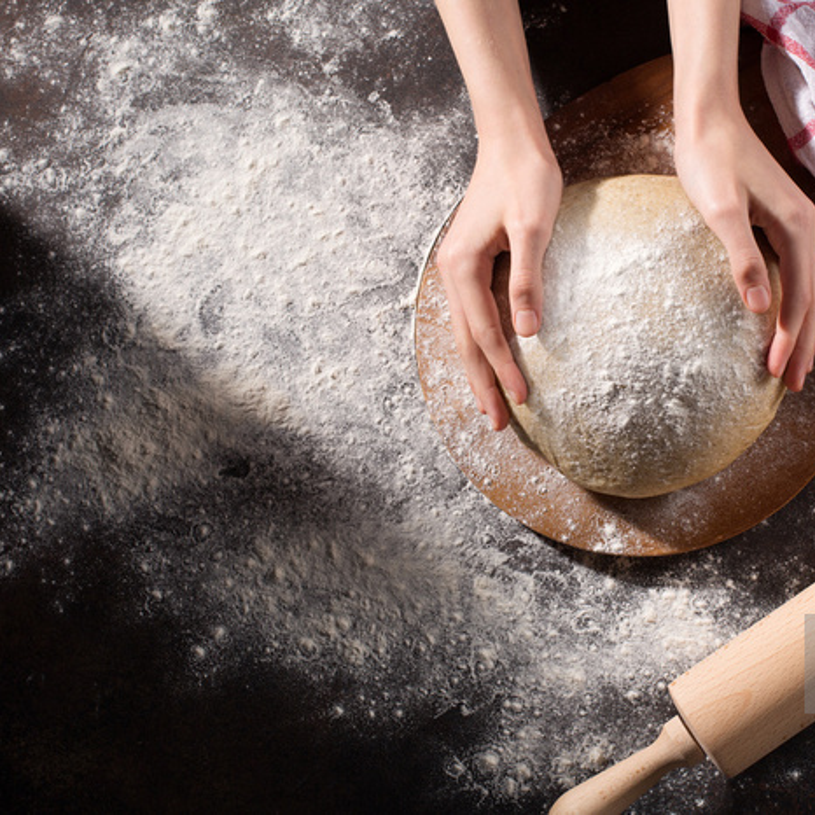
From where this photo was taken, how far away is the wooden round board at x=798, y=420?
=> Roughly 0.548 metres.
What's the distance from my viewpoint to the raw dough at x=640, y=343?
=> Roughly 0.459 metres.
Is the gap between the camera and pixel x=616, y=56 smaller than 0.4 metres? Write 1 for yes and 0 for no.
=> 0
